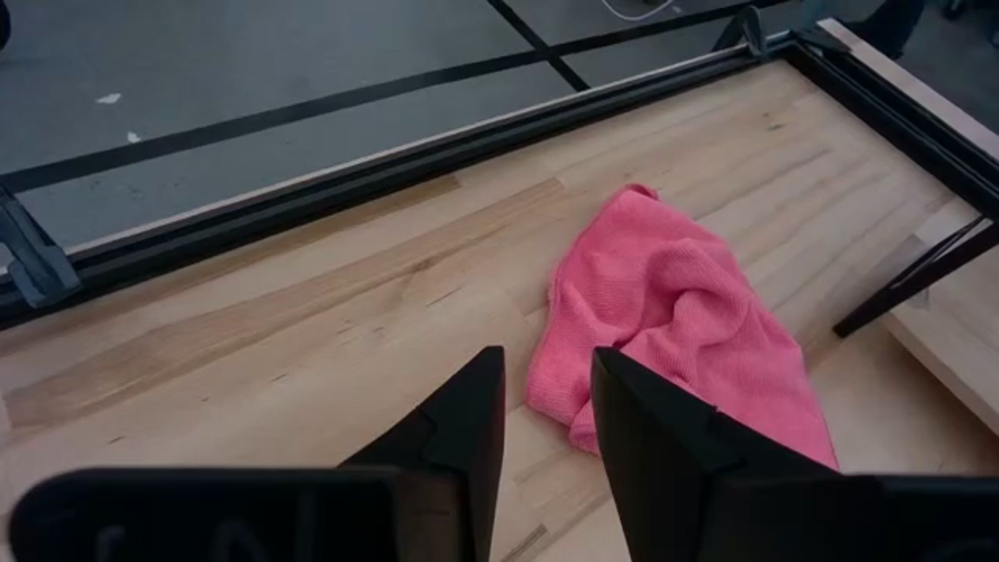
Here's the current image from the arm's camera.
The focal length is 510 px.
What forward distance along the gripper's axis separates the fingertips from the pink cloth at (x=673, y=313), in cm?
22.1 cm along the approach axis.
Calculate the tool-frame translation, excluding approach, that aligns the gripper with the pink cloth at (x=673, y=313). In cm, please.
It's 10.5 cm right and 8.0 cm down.
